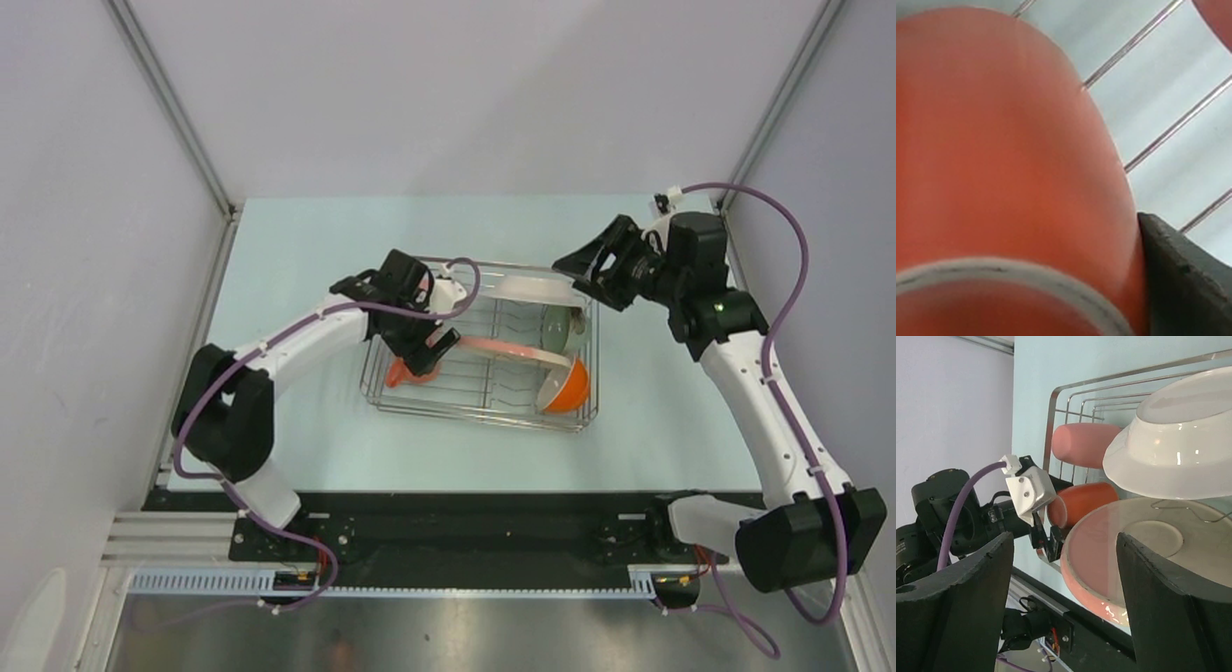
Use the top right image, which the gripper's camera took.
pixel (x=1123, y=63) depth	21.7 cm
pixel (x=1026, y=253) depth value	9.9 cm
lens-to-pixel (x=1001, y=311) distance	10.0 cm
